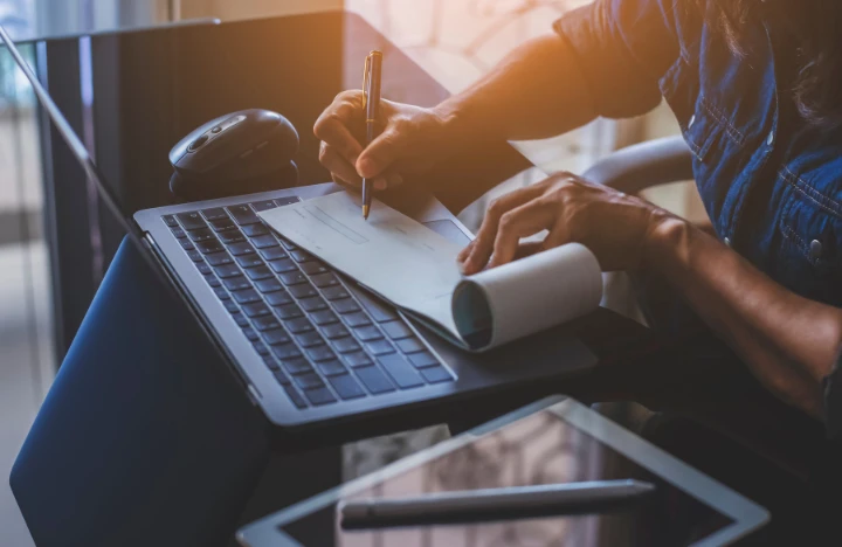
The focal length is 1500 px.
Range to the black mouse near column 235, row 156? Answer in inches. Roughly 37.9 in.
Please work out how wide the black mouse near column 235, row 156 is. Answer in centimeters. Roughly 5.2 cm.
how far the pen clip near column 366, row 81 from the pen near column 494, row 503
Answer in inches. Roughly 15.5 in.
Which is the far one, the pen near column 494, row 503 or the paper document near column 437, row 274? The paper document.
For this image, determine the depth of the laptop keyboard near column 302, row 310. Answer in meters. Roughly 0.819 m.
